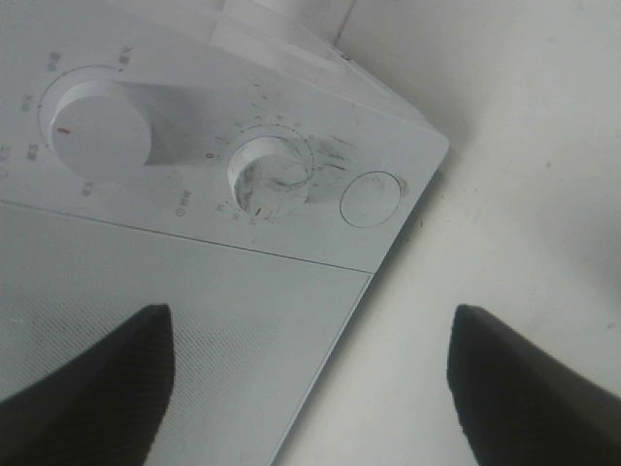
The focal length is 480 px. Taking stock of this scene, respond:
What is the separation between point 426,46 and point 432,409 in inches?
9.19

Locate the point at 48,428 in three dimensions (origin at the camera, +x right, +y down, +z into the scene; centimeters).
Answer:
(-3.6, 2.9, 6.7)

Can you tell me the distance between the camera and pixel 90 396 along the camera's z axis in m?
0.08

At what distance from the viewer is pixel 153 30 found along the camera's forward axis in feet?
0.62

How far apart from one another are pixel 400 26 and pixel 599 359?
27.6cm

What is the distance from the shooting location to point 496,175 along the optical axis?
252 millimetres

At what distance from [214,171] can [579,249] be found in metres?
0.16

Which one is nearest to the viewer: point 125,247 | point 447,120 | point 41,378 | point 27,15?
point 27,15

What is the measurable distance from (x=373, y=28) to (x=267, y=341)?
0.891 ft

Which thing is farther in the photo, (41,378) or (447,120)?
(447,120)

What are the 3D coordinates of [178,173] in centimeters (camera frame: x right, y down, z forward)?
(-6.1, -1.9, 22.4)

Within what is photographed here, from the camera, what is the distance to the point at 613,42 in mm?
213

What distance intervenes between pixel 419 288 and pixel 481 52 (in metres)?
0.14

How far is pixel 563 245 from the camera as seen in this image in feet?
0.69

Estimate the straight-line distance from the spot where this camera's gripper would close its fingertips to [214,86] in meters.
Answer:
0.13

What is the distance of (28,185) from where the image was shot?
208 mm

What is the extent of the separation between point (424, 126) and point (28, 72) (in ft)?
0.60

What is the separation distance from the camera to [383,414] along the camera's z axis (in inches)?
11.35

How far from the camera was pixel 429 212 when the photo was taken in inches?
11.46

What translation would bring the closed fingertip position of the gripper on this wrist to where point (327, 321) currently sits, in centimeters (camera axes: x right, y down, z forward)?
(1.1, 3.6, 18.5)

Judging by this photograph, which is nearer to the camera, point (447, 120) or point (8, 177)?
point (8, 177)

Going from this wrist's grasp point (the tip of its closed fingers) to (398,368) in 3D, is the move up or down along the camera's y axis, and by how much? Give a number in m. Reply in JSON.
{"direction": "down", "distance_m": 0.059}

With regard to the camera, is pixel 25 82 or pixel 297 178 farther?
pixel 297 178

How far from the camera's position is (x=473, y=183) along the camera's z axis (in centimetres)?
26.5

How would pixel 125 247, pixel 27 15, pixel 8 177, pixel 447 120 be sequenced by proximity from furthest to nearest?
pixel 447 120, pixel 125 247, pixel 8 177, pixel 27 15

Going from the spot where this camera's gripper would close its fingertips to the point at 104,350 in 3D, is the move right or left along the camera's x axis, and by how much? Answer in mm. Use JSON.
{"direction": "left", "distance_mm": 39}

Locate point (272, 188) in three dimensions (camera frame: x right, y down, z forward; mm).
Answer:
(-17, -12, 223)
